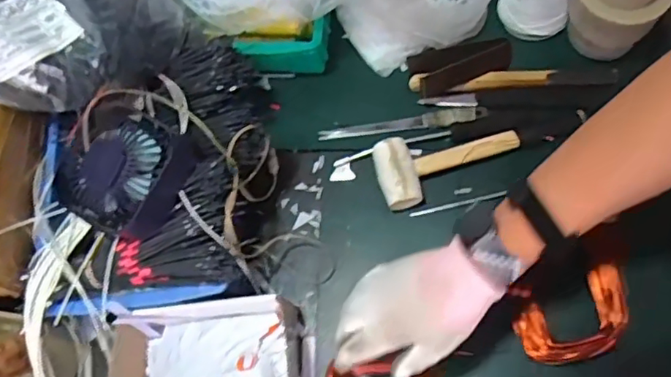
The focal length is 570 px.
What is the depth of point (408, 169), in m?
0.666
